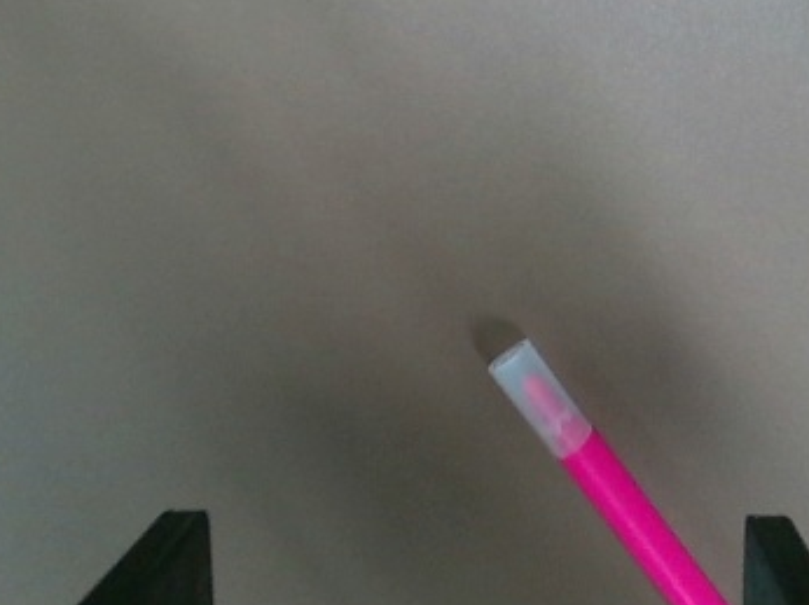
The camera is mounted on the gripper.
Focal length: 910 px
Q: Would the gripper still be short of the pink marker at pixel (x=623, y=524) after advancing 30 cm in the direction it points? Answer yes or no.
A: no
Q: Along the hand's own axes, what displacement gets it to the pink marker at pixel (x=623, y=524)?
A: right: 3.7 cm; down: 5.4 cm; forward: 11.9 cm
